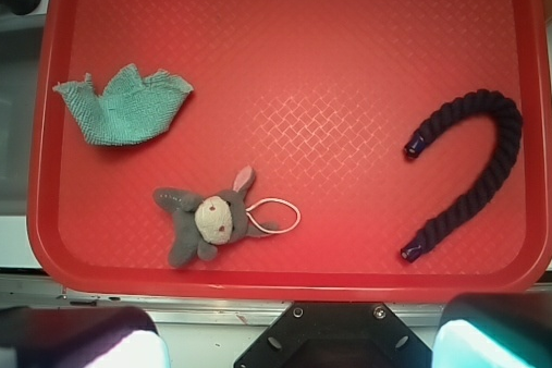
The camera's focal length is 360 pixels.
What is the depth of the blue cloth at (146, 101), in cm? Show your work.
Physical size ≈ 9.0 cm
Opposite edges: (73, 117), (191, 92)
Apparent size = √((191 − 73)² + (117 − 92)²) = 121 px
Depth = focal length × physical size / apparent size = 360 × 9.0 / 121 = 26.8 cm
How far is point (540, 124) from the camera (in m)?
0.28
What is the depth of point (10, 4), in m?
0.30
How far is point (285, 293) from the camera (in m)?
0.27
